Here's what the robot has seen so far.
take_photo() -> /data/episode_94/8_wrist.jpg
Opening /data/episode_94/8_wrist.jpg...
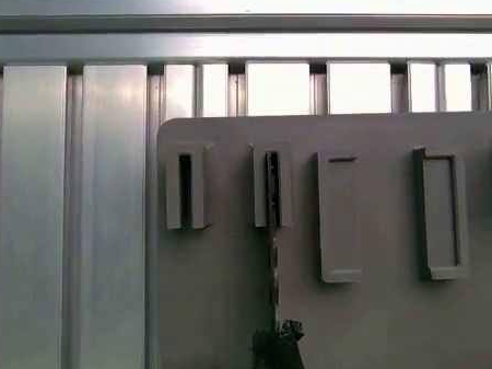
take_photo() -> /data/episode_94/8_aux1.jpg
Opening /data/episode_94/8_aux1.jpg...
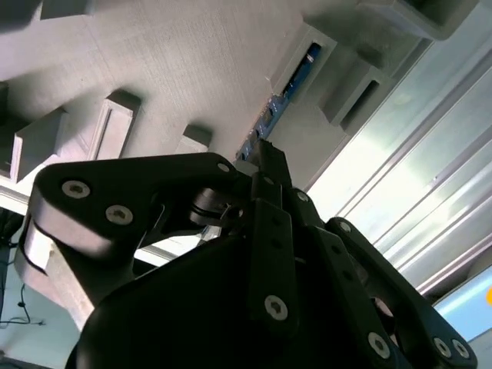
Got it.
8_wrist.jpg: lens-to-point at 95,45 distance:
8.2 in
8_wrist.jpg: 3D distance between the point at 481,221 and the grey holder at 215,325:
5.2 in
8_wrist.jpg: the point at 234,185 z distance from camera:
7.9 in
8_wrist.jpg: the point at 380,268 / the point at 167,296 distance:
3.9 in
